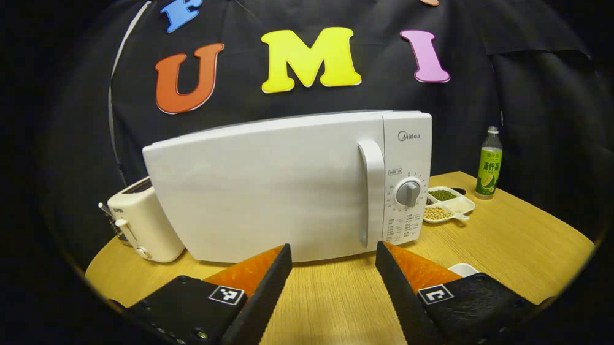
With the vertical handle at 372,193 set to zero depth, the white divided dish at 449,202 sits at 154 mm.
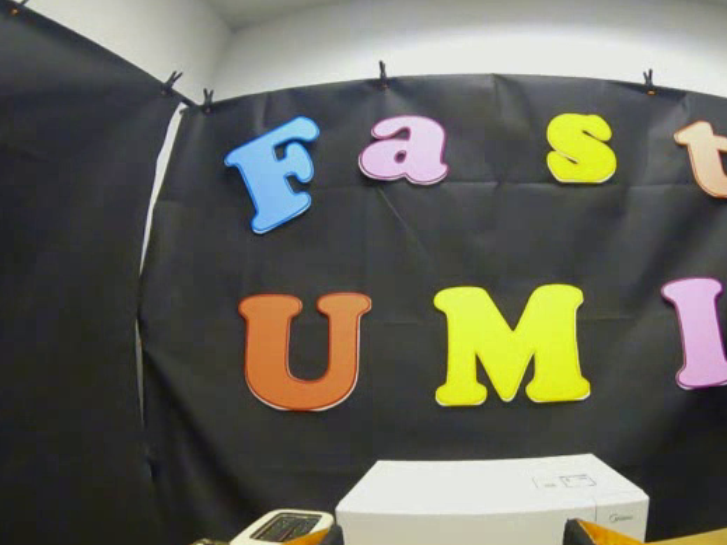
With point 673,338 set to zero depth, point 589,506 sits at -409 mm.
